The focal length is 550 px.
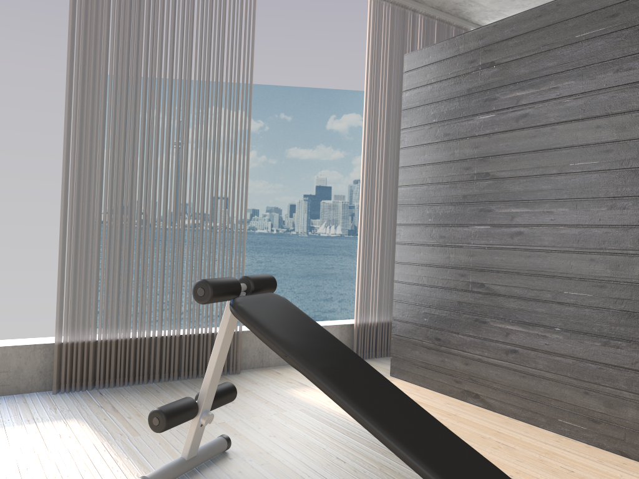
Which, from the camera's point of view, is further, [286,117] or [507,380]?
[286,117]

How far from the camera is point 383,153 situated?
4.20 meters

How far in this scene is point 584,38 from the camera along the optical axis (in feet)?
8.65

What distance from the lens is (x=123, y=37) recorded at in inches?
123

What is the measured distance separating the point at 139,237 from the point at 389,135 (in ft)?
6.68

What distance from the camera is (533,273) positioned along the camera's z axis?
282 cm

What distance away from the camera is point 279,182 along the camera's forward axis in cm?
3274

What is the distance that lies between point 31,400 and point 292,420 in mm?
1355

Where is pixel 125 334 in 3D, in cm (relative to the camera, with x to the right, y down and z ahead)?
(-111, 55, 318)

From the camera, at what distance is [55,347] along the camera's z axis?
2.96 meters

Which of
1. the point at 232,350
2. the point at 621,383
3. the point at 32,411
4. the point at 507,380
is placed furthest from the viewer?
the point at 232,350

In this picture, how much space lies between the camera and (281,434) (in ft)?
8.24

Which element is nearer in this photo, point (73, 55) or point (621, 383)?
point (621, 383)

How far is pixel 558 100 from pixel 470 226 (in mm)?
814

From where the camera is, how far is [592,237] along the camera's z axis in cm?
257

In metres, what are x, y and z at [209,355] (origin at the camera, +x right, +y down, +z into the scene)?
(-0.68, 0.73, 3.45)

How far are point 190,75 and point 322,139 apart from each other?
29980 millimetres

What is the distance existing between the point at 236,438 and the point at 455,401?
4.42 ft

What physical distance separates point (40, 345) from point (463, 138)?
2.63 metres

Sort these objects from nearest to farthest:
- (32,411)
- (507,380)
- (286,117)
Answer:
(32,411) < (507,380) < (286,117)

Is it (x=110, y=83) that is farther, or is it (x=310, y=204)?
(x=310, y=204)

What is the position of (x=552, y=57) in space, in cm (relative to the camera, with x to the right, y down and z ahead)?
(117, -91, 277)

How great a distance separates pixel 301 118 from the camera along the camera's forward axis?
3280cm
